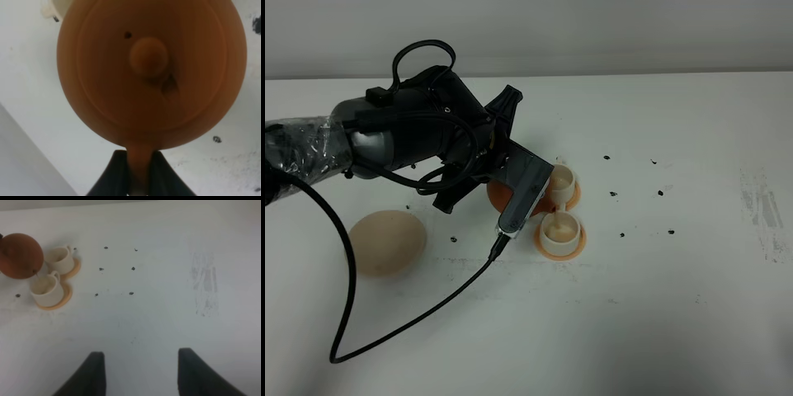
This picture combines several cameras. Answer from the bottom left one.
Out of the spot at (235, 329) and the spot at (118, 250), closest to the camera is the spot at (235, 329).
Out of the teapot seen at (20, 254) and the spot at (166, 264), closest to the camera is the teapot seen at (20, 254).
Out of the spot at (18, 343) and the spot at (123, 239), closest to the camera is the spot at (18, 343).
